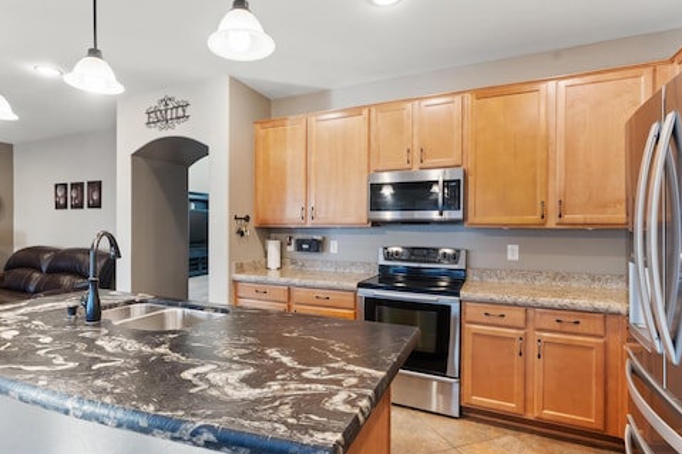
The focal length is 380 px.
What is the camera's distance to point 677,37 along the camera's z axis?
9.16ft

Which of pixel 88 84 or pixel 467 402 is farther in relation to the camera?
pixel 467 402

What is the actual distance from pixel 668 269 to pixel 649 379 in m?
0.43

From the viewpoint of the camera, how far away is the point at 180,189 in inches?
189

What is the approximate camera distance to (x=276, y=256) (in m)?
3.84

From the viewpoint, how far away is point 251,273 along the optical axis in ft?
11.8

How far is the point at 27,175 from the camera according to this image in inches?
238

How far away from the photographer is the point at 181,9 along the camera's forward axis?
2.45 m

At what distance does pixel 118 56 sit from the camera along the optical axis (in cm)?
308

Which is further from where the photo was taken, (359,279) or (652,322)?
(359,279)

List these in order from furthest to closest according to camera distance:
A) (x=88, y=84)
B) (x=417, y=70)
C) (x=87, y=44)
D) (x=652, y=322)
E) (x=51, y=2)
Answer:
(x=417, y=70)
(x=87, y=44)
(x=51, y=2)
(x=88, y=84)
(x=652, y=322)

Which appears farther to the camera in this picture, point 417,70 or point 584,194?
point 417,70

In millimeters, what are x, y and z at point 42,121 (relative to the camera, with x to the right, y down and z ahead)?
(-4091, -1437, 4979)

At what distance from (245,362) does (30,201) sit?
22.5ft

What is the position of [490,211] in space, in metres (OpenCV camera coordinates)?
(1.13, -0.12, 3.00)

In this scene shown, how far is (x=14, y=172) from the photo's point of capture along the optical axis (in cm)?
615

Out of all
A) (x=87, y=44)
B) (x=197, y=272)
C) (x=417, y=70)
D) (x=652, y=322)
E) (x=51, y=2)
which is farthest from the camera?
(x=197, y=272)

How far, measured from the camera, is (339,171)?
3488 mm

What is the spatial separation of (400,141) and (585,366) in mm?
2050

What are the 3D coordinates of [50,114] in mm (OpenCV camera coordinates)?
(-3745, -1446, 4699)

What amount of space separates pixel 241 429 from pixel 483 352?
228cm

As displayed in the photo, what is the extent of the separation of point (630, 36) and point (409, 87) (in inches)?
63.4

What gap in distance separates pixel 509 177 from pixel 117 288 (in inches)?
160
